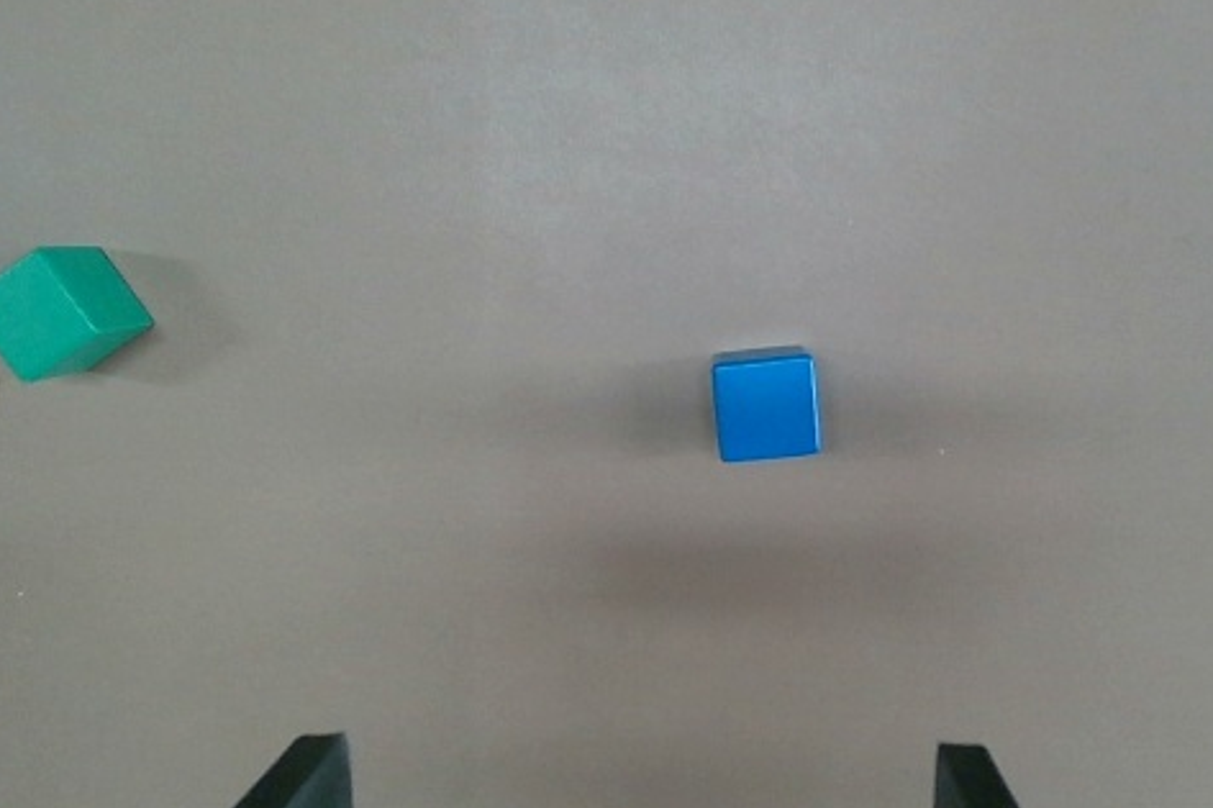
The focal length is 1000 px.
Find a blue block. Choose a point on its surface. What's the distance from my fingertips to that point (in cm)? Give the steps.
Where the fingertips would meet: pixel (651, 763), depth ≈ 16.4 cm
Blue block: pixel (765, 391), depth ≈ 48.7 cm
Ahead = object depth - fingertip depth = 48.7 - 16.4 = 32.3 cm
Right of the fingertips ≈ 3.4 cm
Down from the fingertips ≈ -6.5 cm
Total distance = sqrt(ahead^2 + right^2 + down^2) = sqrt(32.3^2 + 3.4^2 + (-6.5)^2) = 33.1 cm
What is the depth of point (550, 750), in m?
0.570
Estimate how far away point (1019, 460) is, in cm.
54.1
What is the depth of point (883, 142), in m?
0.513
